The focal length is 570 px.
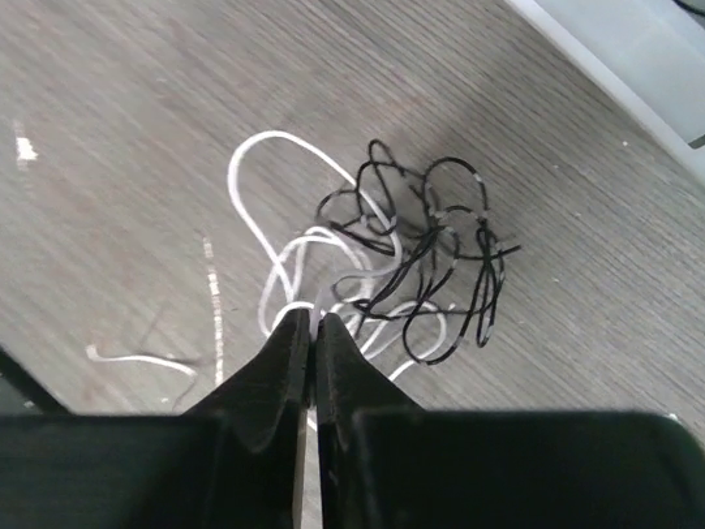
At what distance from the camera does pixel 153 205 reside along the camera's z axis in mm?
233

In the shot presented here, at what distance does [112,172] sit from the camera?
234 mm

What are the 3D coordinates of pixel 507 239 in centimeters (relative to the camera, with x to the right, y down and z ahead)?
(5.3, -0.9, 19.8)

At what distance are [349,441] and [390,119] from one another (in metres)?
0.170

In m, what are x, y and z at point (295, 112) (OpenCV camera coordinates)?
(-0.021, -0.056, 0.206)

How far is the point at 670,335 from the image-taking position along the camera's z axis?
7.60 inches

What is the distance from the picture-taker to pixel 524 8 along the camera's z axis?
0.490ft

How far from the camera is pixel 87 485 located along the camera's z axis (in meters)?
0.031

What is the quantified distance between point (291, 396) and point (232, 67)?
15.7cm

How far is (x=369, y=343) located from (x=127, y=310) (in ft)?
0.371

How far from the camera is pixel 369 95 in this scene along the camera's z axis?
0.649ft

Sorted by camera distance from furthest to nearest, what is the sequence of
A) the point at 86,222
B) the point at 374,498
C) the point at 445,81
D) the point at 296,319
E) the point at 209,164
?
the point at 86,222
the point at 209,164
the point at 445,81
the point at 296,319
the point at 374,498

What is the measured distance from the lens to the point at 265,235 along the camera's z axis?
223 millimetres

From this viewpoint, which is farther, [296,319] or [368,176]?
[368,176]

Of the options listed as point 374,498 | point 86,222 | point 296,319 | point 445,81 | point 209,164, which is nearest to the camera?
point 374,498

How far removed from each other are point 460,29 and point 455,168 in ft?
0.149

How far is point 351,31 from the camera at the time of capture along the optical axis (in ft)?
0.634

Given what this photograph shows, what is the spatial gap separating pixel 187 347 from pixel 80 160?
0.094 meters

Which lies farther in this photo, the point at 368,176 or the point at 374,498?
the point at 368,176

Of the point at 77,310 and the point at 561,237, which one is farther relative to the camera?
the point at 77,310

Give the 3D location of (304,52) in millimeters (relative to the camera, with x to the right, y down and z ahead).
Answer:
(-17, -76, 199)

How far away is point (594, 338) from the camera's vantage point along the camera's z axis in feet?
0.655

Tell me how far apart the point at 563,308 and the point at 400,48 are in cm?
10.5
